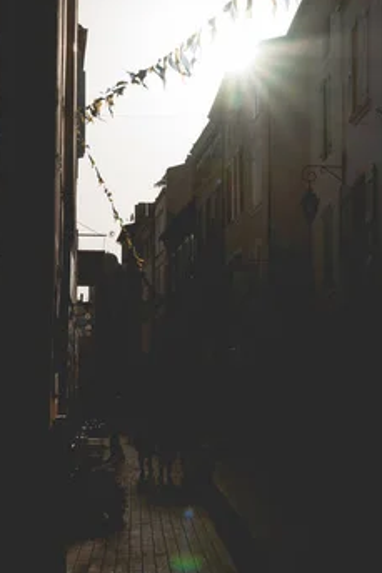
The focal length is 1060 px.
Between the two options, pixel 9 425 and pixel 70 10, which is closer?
pixel 9 425

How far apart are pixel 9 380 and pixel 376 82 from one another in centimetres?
965

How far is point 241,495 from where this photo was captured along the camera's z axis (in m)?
15.5

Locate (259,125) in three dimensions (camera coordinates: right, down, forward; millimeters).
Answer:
(1774, -4174, 27325)

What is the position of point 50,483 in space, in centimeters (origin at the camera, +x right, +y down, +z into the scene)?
(-114, 161, 866)

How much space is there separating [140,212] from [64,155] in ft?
191

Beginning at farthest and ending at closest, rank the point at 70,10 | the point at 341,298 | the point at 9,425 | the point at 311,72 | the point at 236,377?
the point at 236,377
the point at 311,72
the point at 341,298
the point at 70,10
the point at 9,425

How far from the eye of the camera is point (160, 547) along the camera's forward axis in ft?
41.1

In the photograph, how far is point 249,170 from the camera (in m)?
30.1

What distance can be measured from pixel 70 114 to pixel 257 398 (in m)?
12.2

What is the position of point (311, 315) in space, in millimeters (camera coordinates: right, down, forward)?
(2573, 625, 22578)

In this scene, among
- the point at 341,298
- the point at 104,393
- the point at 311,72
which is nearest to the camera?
the point at 341,298

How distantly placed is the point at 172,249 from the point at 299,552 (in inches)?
1728

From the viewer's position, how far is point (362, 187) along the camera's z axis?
1774 cm

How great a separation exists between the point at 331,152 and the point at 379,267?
5.23m

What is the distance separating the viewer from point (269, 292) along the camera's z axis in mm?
25902

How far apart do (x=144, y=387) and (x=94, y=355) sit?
1283 inches

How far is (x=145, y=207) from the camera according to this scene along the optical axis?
71.0m

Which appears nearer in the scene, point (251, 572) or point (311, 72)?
point (251, 572)

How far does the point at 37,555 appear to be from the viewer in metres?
8.37

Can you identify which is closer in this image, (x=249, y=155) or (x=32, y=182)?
(x=32, y=182)

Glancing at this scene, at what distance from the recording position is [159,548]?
12396 millimetres

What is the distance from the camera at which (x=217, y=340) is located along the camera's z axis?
113 ft
